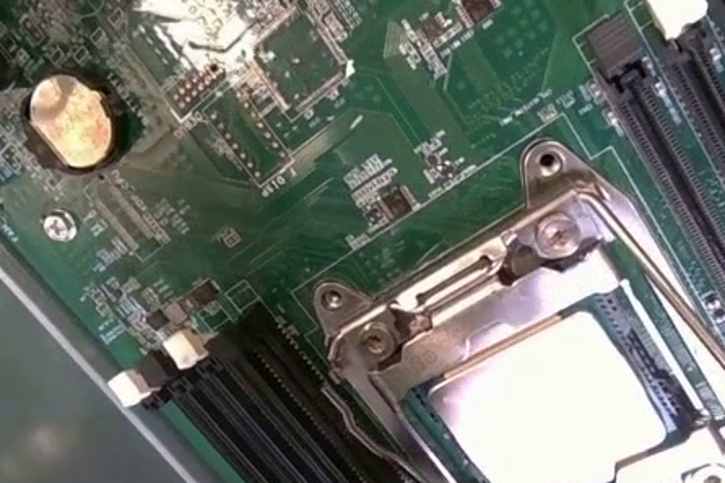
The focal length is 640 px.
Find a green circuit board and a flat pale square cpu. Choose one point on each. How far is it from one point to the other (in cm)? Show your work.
Green circuit board: at (374, 111), depth: about 13.0 cm
Flat pale square cpu: at (553, 400), depth: about 14.2 cm
Gap in the image plane: about 7.2 cm
Depth gap = 14.2 - 13.0 = 1.2 cm
Total distance = sqrt(gap in the image plane^2 + depth gap^2) = sqrt(7.2^2 + 1.2^2) = 7.3 cm
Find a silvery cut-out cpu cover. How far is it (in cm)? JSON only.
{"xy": [441, 347], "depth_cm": 14.2}
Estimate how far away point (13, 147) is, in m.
0.150
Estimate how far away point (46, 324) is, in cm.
16.2
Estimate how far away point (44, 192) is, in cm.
15.3
